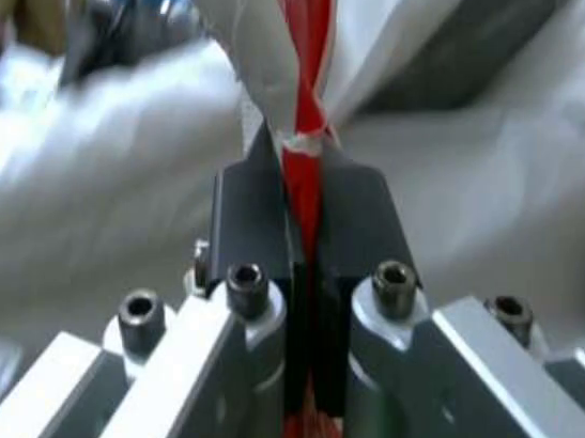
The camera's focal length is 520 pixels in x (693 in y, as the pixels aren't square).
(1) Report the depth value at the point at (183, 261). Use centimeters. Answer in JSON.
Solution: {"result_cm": 47.5}
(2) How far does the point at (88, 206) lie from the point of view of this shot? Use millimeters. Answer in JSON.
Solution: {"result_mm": 419}
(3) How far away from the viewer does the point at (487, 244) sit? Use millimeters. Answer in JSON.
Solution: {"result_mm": 527}
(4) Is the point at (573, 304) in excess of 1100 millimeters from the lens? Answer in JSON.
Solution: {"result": false}
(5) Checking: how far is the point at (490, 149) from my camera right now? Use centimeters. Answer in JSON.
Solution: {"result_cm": 54.1}
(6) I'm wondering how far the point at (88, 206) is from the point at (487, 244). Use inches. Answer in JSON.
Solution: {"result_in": 14.8}
